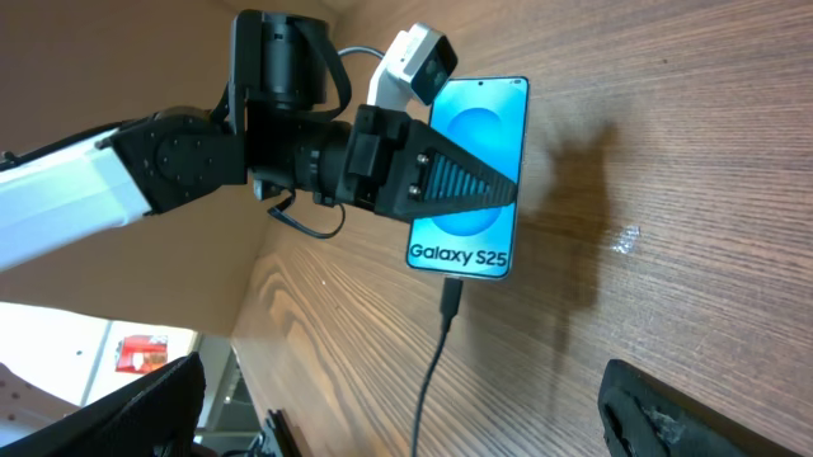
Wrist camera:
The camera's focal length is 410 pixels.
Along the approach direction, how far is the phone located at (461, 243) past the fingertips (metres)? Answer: 0.165 metres.
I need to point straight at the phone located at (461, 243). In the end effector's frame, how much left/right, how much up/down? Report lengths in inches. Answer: Right 1.4 inches, down 1.9 inches.
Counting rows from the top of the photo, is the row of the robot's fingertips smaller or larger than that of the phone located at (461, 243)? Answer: Larger.
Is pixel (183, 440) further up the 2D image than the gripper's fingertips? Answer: No.
